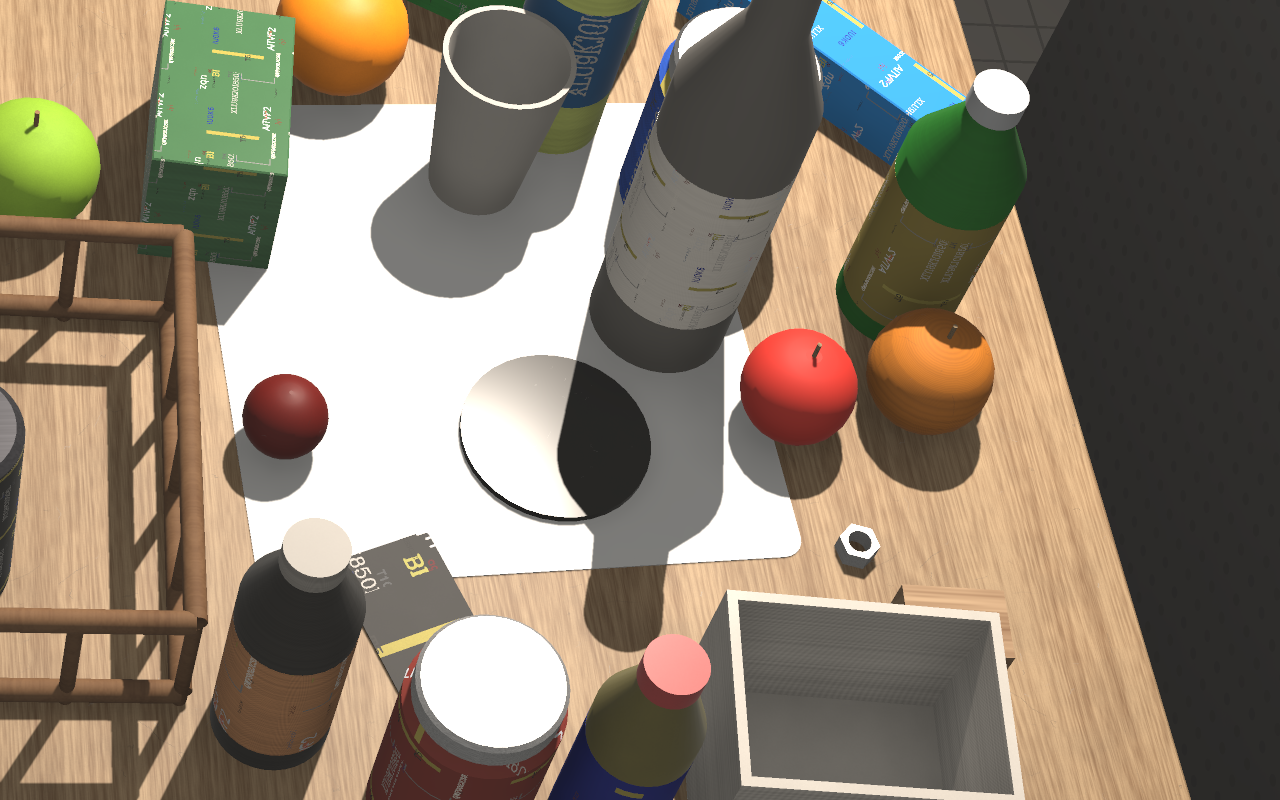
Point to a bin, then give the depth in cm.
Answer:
[854, 703], 140.4 cm

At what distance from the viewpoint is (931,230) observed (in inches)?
57.72

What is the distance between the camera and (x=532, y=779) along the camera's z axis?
1235mm

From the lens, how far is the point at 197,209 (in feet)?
4.689

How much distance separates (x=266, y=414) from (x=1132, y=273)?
808 millimetres

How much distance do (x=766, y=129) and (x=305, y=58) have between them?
0.297 metres

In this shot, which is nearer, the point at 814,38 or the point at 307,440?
the point at 307,440

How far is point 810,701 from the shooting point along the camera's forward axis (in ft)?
4.587

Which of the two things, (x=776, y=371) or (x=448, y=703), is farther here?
(x=776, y=371)

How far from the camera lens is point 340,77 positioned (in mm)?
1513

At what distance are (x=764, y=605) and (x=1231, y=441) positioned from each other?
0.617 metres

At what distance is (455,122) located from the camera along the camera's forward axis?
146.7cm

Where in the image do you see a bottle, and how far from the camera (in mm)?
(288, 649), 1222 mm

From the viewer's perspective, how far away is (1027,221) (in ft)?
7.040

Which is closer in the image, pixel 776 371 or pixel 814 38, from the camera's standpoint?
pixel 776 371

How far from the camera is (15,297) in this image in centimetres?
141.0

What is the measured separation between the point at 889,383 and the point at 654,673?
0.330m

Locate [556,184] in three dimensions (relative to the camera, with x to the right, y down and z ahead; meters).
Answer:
(-0.046, -0.120, 1.554)

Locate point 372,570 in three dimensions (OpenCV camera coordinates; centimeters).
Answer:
(-13.2, 8.4, 138.2)
